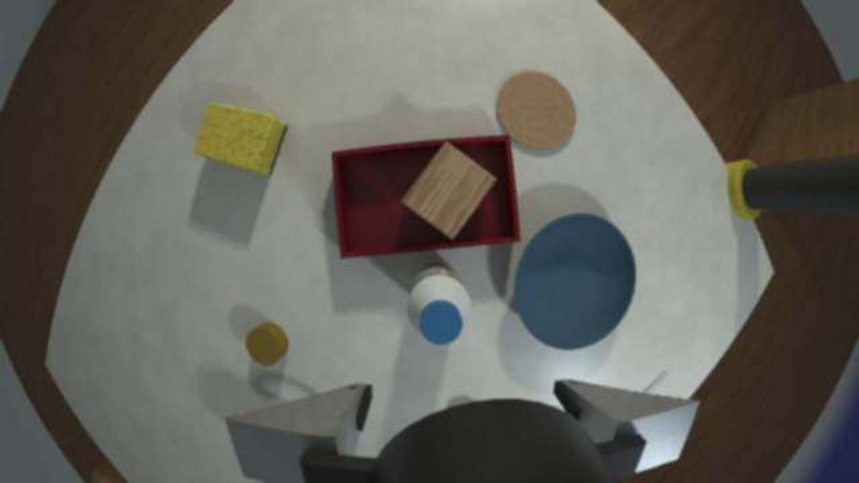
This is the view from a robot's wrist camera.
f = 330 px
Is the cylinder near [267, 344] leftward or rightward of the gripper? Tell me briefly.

Going by the photo, left.

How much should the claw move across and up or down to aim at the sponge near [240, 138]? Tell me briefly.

Translate 21.7 cm to the left and 15.7 cm up.

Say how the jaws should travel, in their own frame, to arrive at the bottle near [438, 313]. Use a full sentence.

That's 0.9 cm to the left, 0.6 cm up and 9.5 cm forward.

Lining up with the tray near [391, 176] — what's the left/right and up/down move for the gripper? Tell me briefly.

Approximately 5.5 cm to the left and 11.2 cm up.

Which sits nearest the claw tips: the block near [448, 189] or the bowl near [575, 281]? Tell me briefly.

The nearer one: the block.

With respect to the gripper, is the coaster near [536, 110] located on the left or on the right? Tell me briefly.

I'd say right.

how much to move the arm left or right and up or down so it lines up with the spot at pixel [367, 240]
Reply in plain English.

8.1 cm to the left and 4.4 cm up in the gripper's frame.

